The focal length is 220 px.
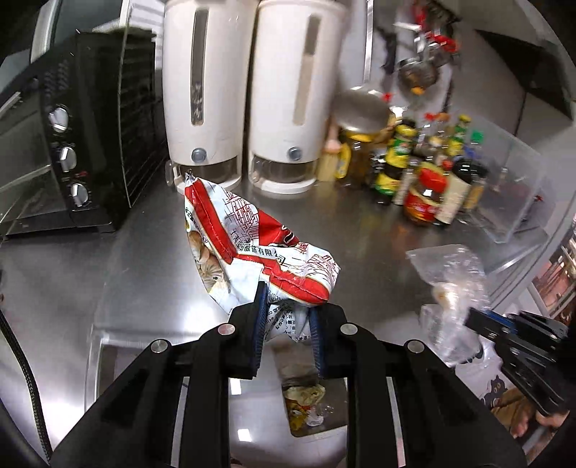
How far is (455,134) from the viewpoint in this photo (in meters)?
0.46

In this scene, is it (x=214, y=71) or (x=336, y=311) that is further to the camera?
(x=214, y=71)

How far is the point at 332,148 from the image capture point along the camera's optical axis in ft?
1.53

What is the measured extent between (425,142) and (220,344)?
0.61 meters

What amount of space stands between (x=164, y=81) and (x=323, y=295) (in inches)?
15.97

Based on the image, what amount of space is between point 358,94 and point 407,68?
0.27 metres

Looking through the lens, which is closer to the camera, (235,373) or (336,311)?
(235,373)

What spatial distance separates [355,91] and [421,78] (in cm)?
29.9

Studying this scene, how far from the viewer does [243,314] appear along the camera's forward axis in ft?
0.28

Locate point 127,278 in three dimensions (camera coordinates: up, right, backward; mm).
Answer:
(-66, -229, -252)

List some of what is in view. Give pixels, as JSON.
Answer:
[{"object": "black toaster oven", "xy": [64, 143]}]

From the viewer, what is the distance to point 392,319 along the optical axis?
10.23 inches

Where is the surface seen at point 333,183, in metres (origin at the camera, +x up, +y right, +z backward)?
(0.118, 0.109, -0.521)

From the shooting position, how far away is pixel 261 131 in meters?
0.38

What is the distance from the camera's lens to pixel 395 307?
0.28 metres

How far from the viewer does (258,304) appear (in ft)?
0.29

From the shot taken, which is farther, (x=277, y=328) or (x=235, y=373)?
(x=277, y=328)

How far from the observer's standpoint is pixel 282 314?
0.317ft
